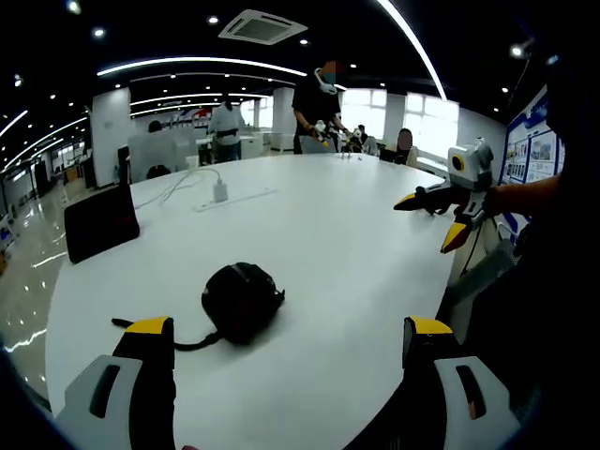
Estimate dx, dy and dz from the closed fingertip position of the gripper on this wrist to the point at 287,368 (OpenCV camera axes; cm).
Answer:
(-1.2, 10.5, 7.6)

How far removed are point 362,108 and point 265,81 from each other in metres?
3.24

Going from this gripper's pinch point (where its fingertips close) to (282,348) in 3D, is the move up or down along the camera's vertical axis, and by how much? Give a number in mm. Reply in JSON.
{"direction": "down", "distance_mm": 90}

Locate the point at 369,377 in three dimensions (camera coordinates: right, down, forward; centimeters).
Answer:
(9.0, 17.8, 17.7)

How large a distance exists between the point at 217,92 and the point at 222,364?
7.31m

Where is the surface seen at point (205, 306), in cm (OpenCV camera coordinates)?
(-10.1, 8.7, 19.7)

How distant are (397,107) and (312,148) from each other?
4589 millimetres

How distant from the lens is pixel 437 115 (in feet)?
11.31

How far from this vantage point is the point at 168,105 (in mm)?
4593

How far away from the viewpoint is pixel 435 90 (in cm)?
310.8

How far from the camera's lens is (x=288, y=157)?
1.34m

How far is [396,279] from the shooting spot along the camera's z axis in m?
0.33

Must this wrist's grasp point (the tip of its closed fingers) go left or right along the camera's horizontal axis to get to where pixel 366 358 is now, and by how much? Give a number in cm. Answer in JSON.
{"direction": "right", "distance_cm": 8.6}

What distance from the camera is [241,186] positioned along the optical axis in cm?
74.1

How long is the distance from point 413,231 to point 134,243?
744 mm

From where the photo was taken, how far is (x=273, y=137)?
5.79 m

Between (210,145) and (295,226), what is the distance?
3.32 meters

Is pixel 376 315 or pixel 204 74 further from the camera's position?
pixel 204 74

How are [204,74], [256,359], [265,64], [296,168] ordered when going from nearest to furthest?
[256,359] < [296,168] < [265,64] < [204,74]

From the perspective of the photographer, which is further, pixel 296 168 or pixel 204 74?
pixel 204 74

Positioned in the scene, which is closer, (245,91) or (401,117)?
(401,117)

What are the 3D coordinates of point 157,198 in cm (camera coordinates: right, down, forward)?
(-51.5, -11.6, 61.4)

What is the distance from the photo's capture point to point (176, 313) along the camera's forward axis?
0.24 metres

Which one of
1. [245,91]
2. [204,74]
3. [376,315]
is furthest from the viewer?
[245,91]

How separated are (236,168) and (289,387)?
3.350 ft

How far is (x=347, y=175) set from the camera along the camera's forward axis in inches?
38.94

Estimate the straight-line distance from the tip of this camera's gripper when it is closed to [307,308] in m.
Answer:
0.17
